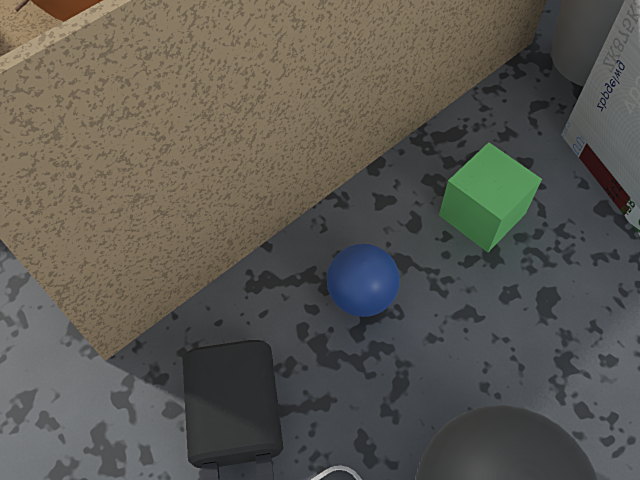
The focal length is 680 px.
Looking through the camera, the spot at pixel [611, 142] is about 336 millimeters away.
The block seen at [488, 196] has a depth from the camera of 319 millimeters.
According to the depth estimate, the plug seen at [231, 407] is 280 millimeters from the camera.
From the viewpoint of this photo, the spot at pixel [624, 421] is 298 millimeters away.
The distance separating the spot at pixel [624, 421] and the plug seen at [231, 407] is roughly 170 millimeters.
